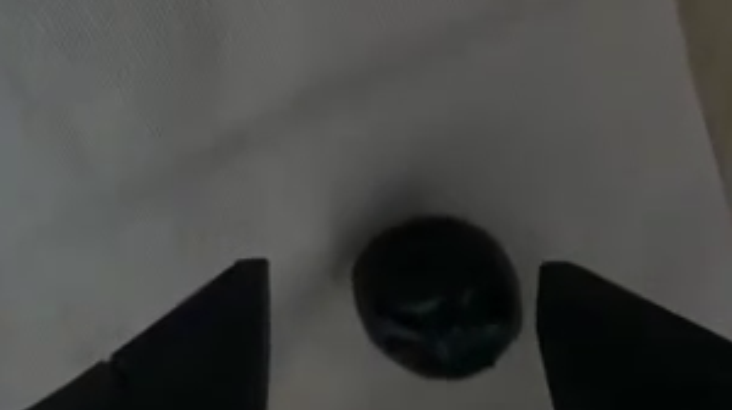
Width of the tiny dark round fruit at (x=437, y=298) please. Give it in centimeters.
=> 2.4 centimetres
